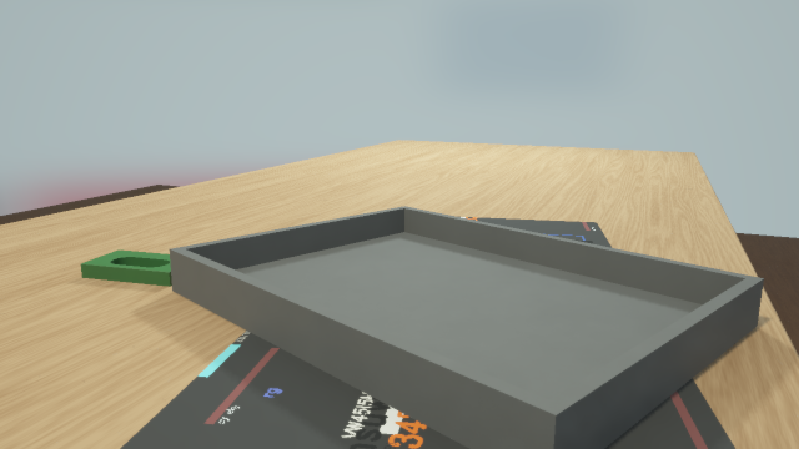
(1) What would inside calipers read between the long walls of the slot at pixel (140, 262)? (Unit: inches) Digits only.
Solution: 1
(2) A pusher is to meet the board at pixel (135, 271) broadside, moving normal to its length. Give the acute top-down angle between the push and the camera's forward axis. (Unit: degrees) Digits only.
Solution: 15
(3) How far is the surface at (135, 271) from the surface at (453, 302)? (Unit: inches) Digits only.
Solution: 10
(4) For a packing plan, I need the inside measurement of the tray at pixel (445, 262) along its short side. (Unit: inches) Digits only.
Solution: 9
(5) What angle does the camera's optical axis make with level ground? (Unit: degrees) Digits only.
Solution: 13
